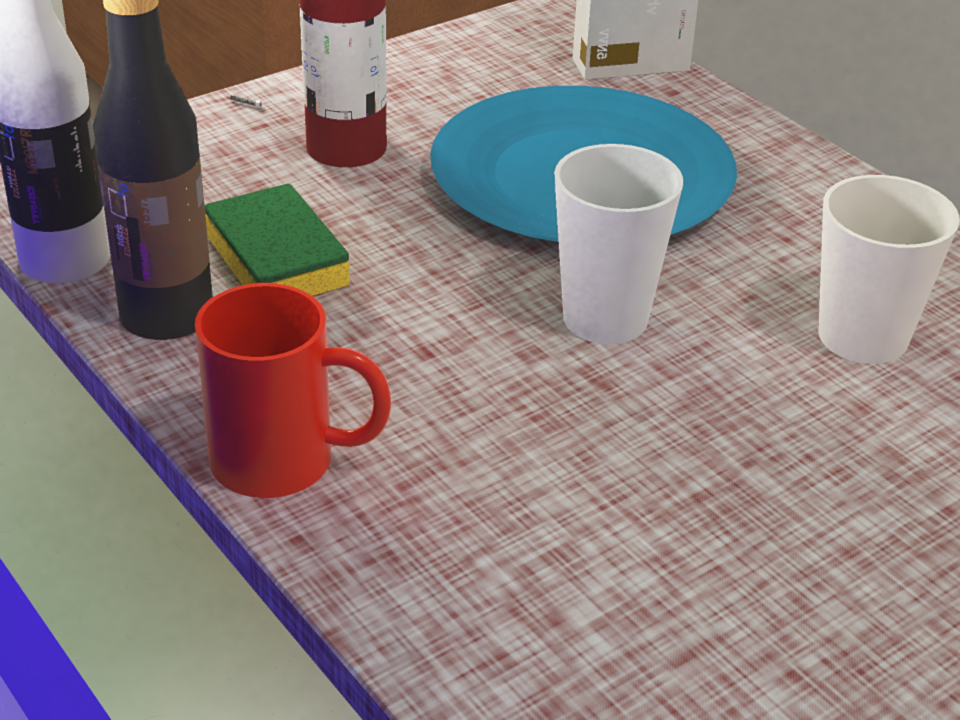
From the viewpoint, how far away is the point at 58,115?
0.978m

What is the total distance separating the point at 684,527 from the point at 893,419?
167mm

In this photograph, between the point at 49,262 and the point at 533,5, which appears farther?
the point at 533,5

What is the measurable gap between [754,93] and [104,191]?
1975 millimetres

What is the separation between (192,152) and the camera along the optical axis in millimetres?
943

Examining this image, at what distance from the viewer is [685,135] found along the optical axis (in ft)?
3.931

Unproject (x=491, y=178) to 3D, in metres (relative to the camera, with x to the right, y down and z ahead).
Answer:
(0.008, -0.131, 1.156)

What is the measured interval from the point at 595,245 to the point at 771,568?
8.82 inches

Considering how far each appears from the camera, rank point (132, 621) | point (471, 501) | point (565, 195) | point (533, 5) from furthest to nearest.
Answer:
point (132, 621) → point (533, 5) → point (565, 195) → point (471, 501)

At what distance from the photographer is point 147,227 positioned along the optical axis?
0.952 metres

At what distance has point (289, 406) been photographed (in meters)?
0.857

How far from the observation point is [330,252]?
1039mm

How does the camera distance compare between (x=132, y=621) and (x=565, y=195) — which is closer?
(x=565, y=195)

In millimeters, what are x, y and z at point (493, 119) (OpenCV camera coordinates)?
(10, -182, 1210)

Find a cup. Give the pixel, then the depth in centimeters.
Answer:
[612,239], 95.3 centimeters

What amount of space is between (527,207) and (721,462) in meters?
0.283

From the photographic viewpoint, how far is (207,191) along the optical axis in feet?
3.745

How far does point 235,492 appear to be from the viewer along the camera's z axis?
89.5 centimetres
